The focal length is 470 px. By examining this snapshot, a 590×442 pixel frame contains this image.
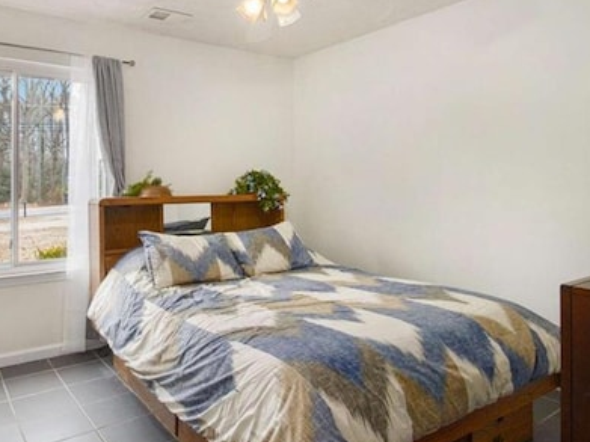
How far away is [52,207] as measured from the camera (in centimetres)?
341

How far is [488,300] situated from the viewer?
2629mm

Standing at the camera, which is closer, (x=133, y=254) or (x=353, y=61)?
(x=133, y=254)

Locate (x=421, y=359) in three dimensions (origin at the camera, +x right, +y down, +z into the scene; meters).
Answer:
(0.49, 0.55, 2.00)

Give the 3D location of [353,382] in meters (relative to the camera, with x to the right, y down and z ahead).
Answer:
(0.20, 0.57, 1.77)

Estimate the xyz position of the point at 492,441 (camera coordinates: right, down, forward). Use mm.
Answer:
(896, 1011, 2405)

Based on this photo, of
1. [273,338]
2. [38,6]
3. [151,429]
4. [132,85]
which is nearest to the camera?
[273,338]

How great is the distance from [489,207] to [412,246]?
67cm

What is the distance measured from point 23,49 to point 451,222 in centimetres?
340

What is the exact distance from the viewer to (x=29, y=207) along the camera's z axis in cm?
332

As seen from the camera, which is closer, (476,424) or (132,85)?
(476,424)

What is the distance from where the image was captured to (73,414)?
263 centimetres

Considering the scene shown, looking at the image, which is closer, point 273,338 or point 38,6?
point 273,338

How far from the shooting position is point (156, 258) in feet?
9.38

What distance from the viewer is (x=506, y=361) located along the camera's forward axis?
7.45 feet

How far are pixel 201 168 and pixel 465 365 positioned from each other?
276 cm

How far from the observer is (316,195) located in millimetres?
4666

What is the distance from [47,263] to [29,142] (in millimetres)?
934

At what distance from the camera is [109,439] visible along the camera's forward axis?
7.90ft

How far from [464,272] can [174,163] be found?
2433 mm

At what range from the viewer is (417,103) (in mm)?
3737

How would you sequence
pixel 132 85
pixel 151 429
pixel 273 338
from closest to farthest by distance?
pixel 273 338
pixel 151 429
pixel 132 85

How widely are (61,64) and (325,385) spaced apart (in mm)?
3012
